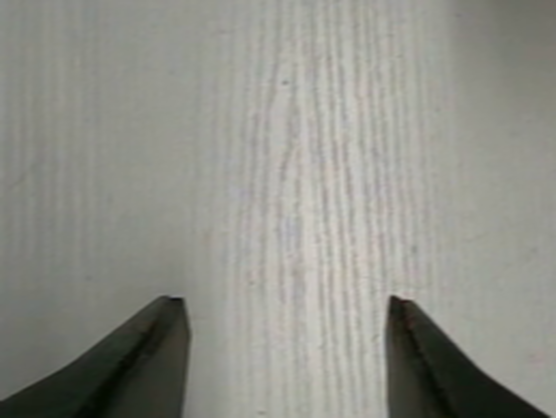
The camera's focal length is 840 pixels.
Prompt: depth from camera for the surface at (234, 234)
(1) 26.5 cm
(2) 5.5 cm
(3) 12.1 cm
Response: (1) 26.5 cm

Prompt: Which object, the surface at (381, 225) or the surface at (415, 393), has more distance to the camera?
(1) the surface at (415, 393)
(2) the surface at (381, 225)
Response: (2) the surface at (381, 225)

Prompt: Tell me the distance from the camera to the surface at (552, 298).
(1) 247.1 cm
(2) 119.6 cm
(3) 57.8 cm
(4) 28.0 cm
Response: (4) 28.0 cm

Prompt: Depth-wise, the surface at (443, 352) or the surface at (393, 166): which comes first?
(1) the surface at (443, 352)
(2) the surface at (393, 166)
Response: (1) the surface at (443, 352)

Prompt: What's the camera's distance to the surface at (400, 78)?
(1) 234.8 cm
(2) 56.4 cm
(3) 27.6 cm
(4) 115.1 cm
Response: (3) 27.6 cm

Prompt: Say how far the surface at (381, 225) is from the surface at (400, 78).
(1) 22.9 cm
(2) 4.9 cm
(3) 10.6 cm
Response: (2) 4.9 cm

